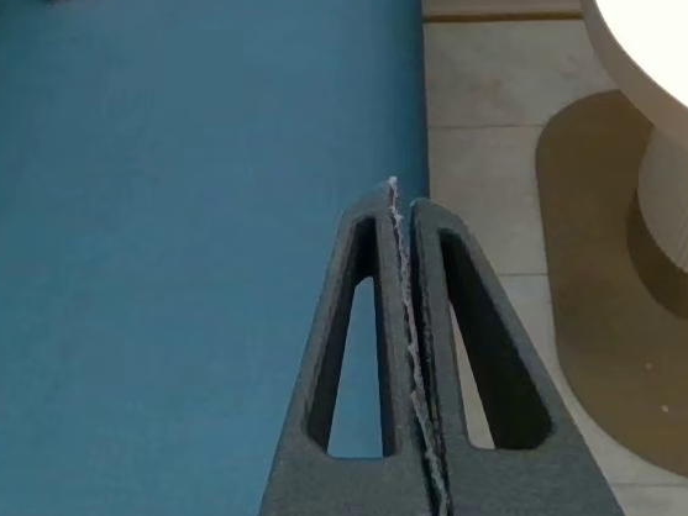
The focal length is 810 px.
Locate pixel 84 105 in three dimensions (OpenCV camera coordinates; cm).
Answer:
(-26.1, -15.2, 79.6)

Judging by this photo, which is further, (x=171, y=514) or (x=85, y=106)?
(x=85, y=106)

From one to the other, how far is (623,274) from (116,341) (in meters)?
0.808

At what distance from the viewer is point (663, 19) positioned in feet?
1.259

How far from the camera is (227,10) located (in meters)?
0.884

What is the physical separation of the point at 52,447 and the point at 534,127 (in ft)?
3.488

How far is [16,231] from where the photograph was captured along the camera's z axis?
69.2cm

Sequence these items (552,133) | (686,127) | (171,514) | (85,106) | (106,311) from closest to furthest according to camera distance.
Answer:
(686,127) < (171,514) < (106,311) < (85,106) < (552,133)

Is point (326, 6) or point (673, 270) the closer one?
point (326, 6)

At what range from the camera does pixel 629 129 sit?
136.3 centimetres

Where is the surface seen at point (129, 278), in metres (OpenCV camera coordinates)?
(-0.176, 0.017, 0.651)

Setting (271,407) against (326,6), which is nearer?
(271,407)

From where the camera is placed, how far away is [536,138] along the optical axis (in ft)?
4.550

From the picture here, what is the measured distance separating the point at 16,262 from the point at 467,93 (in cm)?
99.6

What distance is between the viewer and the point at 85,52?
0.851 meters

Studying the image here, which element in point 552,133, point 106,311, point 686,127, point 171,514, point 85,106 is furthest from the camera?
point 552,133

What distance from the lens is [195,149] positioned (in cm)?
74.4

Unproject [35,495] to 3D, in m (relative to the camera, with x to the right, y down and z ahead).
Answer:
(-0.209, 0.161, 0.538)

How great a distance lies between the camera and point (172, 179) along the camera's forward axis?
0.722 metres

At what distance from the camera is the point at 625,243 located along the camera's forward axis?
1.208 meters

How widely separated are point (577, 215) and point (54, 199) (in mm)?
819

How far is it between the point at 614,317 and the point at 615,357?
0.212ft

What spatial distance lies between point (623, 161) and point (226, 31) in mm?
742
